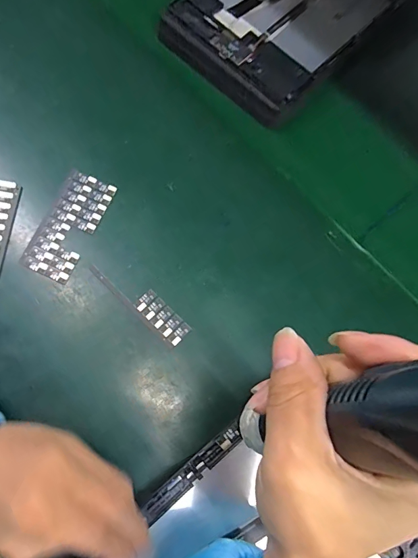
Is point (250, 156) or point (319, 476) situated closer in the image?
point (319, 476)

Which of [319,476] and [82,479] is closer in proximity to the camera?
[319,476]

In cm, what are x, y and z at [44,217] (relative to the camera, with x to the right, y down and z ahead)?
(-14.6, -5.2, 32.6)

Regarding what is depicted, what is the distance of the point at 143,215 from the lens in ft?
1.13

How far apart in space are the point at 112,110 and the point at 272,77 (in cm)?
14.9

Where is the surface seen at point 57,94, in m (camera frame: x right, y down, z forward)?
(-0.140, -0.162, 0.354)

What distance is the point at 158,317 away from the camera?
314mm

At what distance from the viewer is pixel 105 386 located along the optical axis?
0.952ft

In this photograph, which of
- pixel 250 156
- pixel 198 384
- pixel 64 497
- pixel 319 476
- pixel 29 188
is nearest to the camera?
pixel 319 476

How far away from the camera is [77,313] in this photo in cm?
30.4

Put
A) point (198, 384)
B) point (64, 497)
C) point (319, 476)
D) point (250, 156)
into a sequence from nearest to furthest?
point (319, 476)
point (64, 497)
point (198, 384)
point (250, 156)

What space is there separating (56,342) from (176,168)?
19.0 cm

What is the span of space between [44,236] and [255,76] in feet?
0.79

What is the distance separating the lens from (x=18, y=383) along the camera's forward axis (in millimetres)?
277

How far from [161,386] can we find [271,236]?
163 mm

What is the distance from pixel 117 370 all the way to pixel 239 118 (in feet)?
0.85

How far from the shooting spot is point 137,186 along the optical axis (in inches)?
13.95

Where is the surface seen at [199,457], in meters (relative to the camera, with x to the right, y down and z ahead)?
(-0.008, 0.131, 0.263)

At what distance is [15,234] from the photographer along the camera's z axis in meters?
0.32

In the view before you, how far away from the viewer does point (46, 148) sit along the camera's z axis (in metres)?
0.34

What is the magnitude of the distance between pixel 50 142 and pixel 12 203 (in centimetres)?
6.6

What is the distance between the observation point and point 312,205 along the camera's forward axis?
0.38 m
